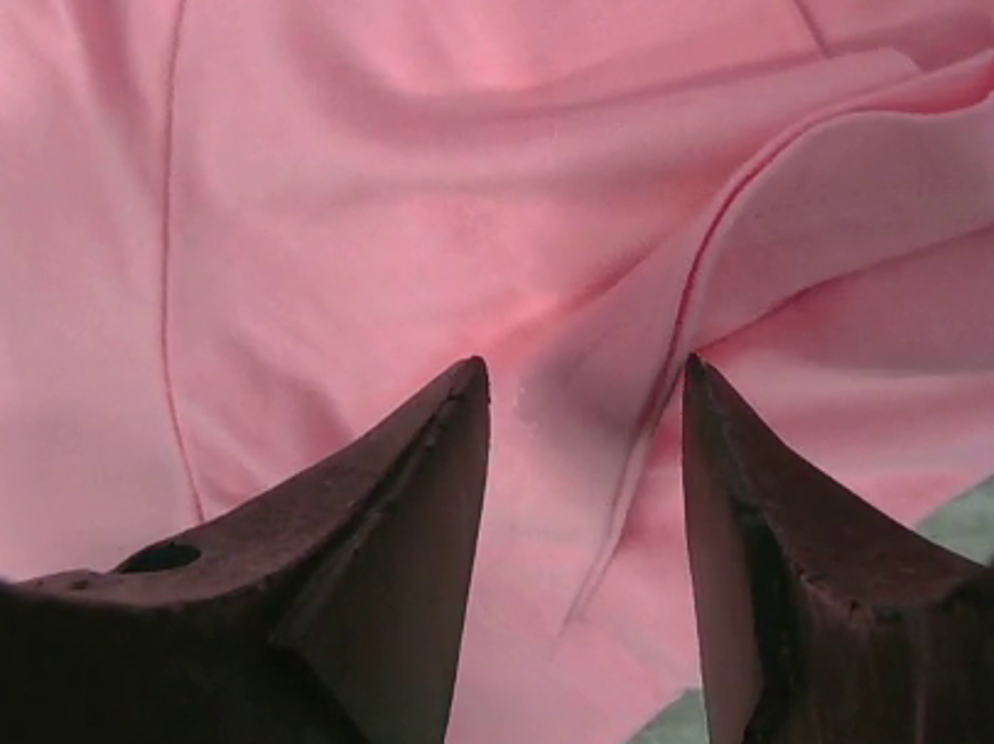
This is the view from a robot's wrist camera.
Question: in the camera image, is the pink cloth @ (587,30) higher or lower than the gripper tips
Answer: higher

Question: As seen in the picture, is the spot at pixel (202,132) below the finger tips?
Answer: no

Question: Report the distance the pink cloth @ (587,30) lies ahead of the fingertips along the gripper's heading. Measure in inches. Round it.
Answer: 2 inches

